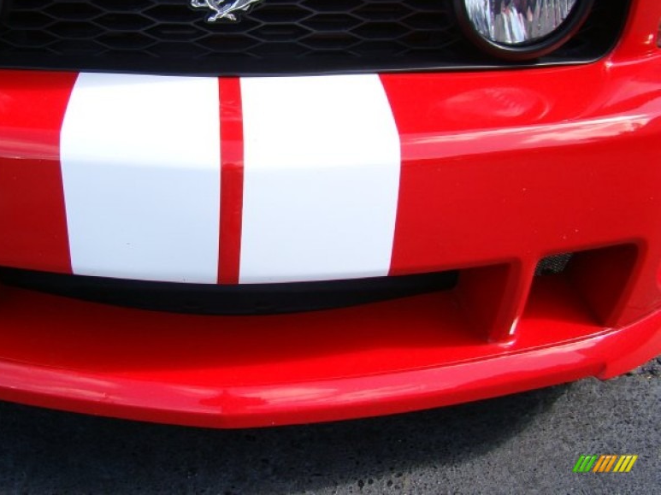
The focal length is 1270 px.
[request] Can you measure the spot at (436, 162) to the lower grille opening near (229, 292)? Report lengths in meters.
[reply] Roughly 0.35 m.
[request] Can you measure the spot at (70, 65) to the black plastic grille surround near (284, 32)? Report lengths in meters.
[reply] Roughly 0.28 m.
[request] Can you measure the spot at (614, 231) to the spot at (299, 314)? Report lengths in meters.
[reply] Roughly 0.43 m.
[request] Where along the depth axis is the lower grille opening, counting from the camera? Report lengths in meters.
[reply] Depth: 1.70 m.
[request] How far away from the viewer does the black plastic grille surround sit? Report lengths in meters.
[reply] About 1.66 m from the camera.
[request] What's the depth of the spot at (436, 162) in this frame? Report lengths in meters.
[reply] Estimated at 1.53 m.
